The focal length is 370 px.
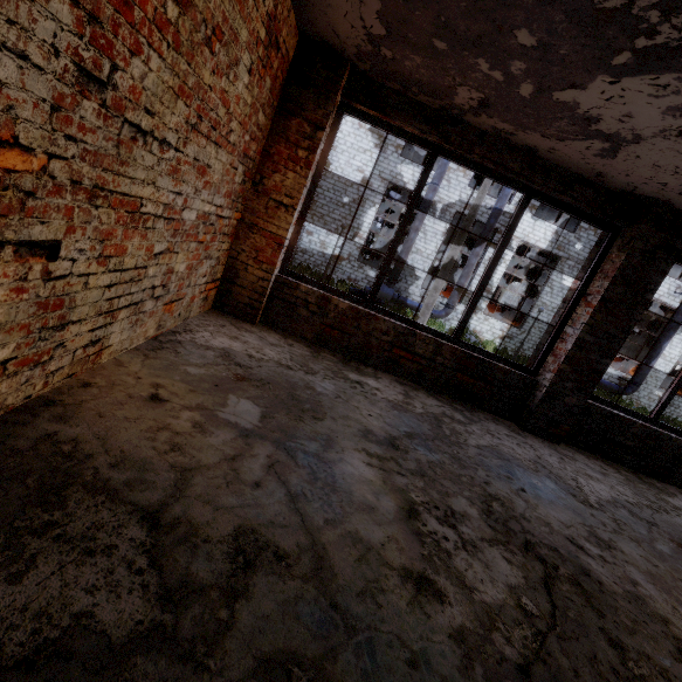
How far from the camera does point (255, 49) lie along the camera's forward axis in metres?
3.09

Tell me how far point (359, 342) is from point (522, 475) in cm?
245

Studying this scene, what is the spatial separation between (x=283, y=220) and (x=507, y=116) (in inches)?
104

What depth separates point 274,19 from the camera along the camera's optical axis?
3218mm

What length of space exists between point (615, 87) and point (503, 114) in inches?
47.6

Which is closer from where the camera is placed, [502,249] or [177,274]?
[177,274]

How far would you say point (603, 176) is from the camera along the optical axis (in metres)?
4.34

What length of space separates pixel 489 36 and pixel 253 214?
285 cm

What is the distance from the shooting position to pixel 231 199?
12.9 ft

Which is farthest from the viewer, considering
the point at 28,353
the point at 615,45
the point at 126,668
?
the point at 615,45

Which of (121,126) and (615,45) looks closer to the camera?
(121,126)

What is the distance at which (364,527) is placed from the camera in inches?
84.2

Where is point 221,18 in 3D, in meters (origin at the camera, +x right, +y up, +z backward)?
(-0.77, 2.08, -2.40)

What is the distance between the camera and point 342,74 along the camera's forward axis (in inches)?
162

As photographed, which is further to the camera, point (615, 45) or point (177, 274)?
point (177, 274)

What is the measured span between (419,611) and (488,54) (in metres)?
3.89

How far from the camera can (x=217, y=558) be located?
159 centimetres

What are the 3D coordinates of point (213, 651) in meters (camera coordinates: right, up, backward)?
(-0.43, -1.05, -1.27)

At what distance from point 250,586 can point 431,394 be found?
3.90m

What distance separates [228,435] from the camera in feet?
7.95

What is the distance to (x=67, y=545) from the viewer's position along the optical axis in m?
1.39

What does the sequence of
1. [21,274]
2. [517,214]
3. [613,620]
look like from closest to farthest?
[21,274] → [613,620] → [517,214]

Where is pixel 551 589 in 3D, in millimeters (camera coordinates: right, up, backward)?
(1277, -1506, -2295)
